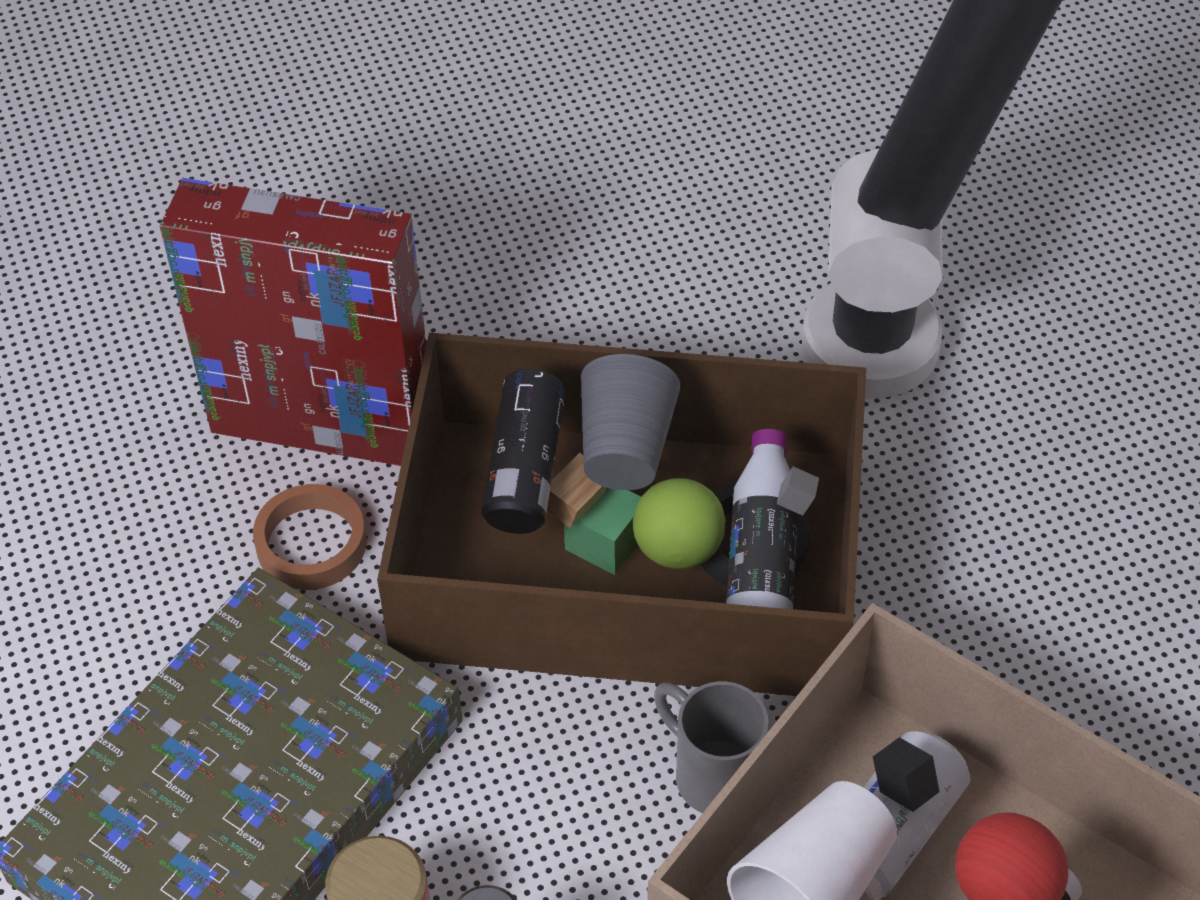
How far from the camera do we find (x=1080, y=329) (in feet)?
6.714

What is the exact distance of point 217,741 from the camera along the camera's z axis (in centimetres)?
172.6

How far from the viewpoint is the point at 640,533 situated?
1.822m

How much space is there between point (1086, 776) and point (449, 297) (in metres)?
0.765

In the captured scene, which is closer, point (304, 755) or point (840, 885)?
point (840, 885)

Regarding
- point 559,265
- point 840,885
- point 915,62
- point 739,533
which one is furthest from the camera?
point 915,62

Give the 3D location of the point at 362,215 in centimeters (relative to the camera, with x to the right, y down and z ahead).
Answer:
(-19.3, -19.0, 176.7)

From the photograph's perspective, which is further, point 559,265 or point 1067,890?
point 559,265

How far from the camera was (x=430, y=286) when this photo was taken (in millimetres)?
2087

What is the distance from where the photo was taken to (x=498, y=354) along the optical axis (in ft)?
6.227

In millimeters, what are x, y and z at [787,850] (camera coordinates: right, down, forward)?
(134, 287, 1560)

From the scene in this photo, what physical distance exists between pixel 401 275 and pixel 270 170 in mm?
467

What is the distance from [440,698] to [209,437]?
1.269ft

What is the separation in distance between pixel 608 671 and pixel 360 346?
343 mm

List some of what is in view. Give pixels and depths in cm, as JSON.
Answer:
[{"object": "block", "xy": [797, 490], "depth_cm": 179.6}]

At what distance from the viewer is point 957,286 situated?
208.1 centimetres

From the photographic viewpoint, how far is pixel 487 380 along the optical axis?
75.93 inches

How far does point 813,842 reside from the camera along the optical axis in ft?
5.139
